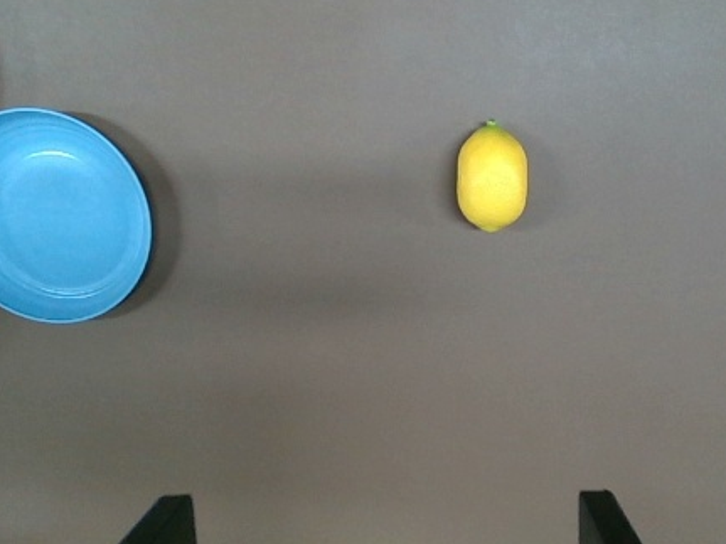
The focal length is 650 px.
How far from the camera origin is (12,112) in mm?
595

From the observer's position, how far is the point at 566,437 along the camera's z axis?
628 mm

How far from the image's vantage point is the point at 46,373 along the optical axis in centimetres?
69.1

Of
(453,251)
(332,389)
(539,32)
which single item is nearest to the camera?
(539,32)

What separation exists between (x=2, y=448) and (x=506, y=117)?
61.7 cm

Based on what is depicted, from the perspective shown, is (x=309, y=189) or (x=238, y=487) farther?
(x=238, y=487)

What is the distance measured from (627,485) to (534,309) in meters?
0.213

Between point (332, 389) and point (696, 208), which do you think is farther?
point (332, 389)

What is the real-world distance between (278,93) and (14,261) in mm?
303

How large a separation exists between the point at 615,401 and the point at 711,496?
0.147 metres

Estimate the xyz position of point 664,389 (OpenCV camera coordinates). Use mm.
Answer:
(290, 114, 601)

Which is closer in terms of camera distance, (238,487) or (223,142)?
(223,142)

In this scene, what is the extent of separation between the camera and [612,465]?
2.066 ft

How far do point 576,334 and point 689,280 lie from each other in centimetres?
11.4

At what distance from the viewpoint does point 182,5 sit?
0.569m

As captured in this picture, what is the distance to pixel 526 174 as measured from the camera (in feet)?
1.710

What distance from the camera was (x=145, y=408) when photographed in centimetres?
68.6

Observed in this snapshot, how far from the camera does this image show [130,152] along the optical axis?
613 mm

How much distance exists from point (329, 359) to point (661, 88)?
390 millimetres

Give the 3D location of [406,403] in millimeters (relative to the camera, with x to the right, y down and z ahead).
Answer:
(44, 129, 643)

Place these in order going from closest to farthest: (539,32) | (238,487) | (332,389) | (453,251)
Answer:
(539,32) < (453,251) < (332,389) < (238,487)

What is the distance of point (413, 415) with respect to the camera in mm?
646

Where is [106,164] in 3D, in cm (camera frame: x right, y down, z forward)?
(-22.7, -9.7, 60.7)
